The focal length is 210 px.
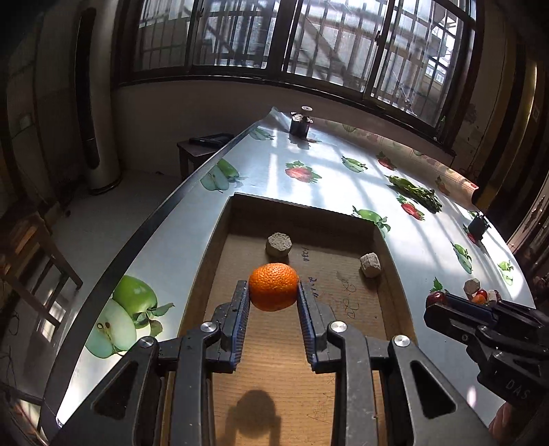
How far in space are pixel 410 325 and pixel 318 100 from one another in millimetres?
1256

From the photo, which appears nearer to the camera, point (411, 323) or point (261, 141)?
point (411, 323)

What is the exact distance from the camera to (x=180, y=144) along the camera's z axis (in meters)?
1.063

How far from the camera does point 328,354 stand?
6.9 centimetres

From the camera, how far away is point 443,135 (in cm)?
99.2

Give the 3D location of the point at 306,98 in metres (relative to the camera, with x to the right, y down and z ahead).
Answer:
(0.196, -0.786, 1.064)

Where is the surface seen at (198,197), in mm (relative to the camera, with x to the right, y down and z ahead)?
(-102, -45, 272)

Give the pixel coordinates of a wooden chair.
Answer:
(58, 258)

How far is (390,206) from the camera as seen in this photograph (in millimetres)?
392

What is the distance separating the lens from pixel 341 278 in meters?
0.236

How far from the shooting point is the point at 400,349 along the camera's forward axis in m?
0.060

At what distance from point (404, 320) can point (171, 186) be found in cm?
172.1

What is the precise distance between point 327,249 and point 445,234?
0.340 meters

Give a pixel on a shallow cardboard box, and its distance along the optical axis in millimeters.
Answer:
(343,298), 215 millimeters

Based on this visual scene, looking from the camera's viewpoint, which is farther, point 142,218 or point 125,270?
point 142,218

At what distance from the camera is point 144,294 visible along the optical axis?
6.62 inches

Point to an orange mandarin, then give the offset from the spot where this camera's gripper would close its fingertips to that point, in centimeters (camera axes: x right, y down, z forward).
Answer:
(273, 286), offset (0.0, -0.4, -1.7)

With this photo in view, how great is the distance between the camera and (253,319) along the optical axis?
18.4 centimetres

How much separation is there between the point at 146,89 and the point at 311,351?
175.9 centimetres

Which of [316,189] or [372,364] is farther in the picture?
[316,189]
